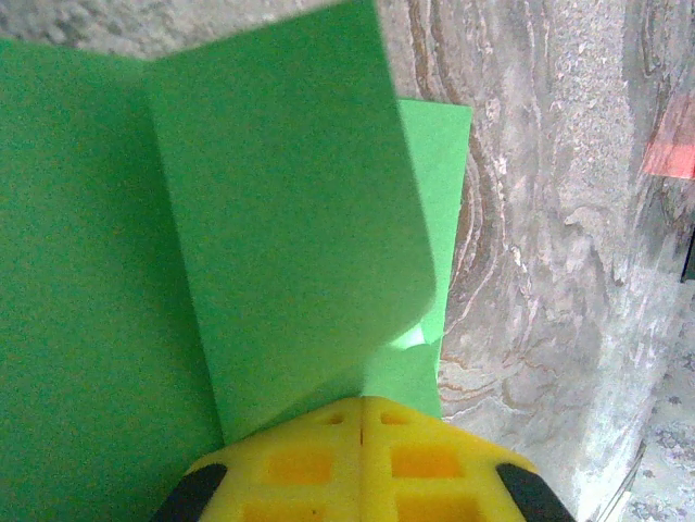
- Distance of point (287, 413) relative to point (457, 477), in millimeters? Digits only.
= 31
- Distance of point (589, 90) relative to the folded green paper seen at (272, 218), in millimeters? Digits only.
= 123
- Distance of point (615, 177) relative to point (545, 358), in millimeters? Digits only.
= 80
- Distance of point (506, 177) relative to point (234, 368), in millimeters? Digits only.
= 85
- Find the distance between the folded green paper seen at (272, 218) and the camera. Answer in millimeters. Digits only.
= 61
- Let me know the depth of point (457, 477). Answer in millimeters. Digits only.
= 62
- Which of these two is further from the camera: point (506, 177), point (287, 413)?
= point (506, 177)
